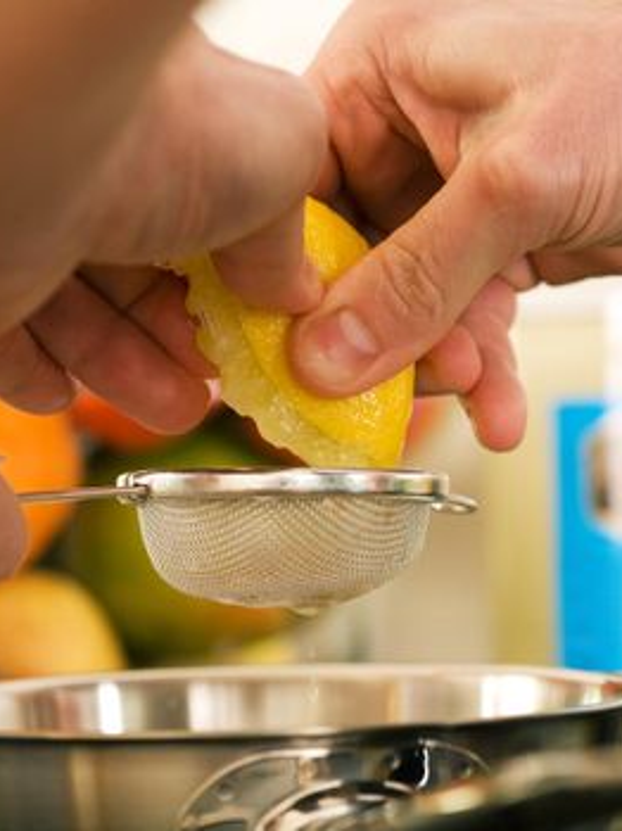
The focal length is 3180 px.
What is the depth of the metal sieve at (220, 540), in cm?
60.5
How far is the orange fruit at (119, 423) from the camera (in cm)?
82.7
